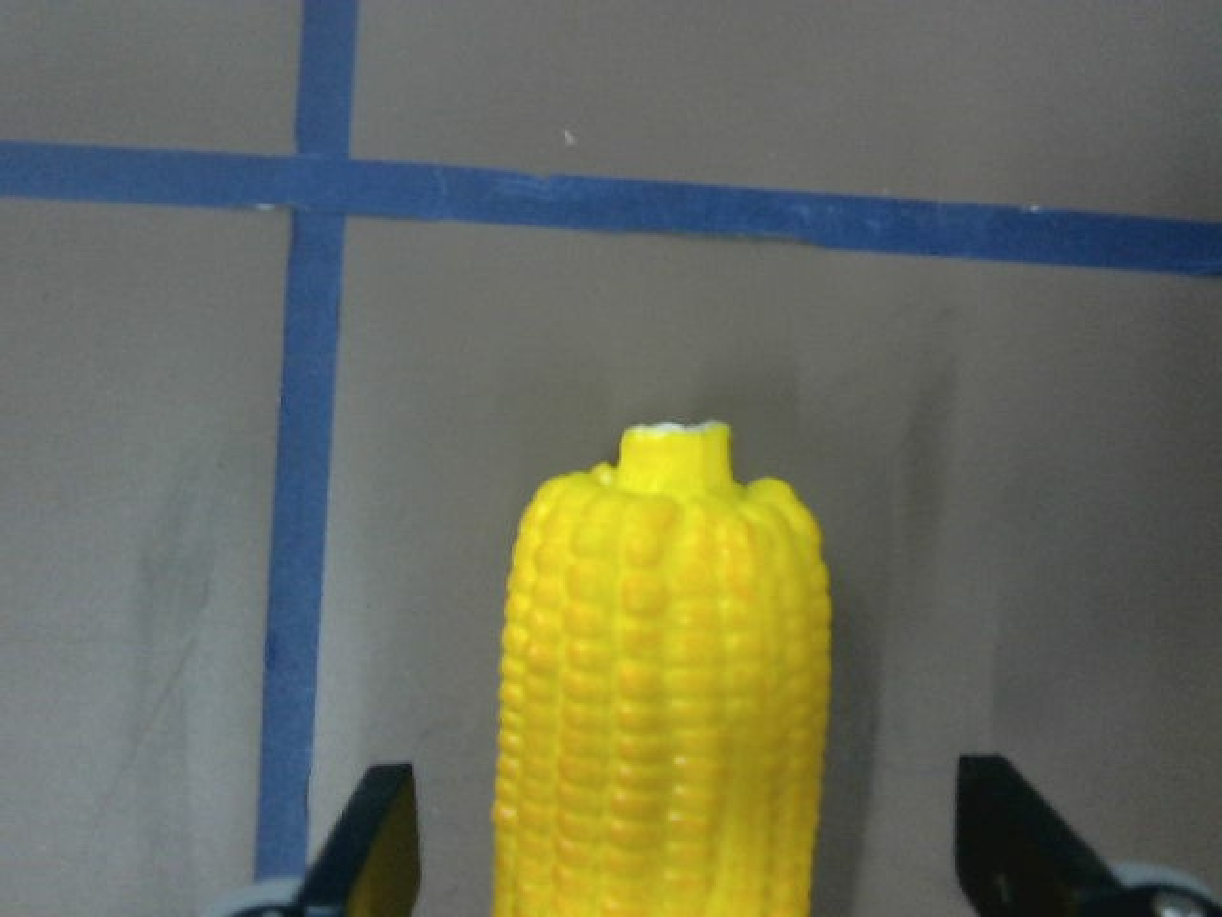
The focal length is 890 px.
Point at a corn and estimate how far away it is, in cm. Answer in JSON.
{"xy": [669, 669], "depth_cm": 12.2}
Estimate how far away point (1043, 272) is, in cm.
16.2
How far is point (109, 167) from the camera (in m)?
0.162
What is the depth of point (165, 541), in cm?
16.7
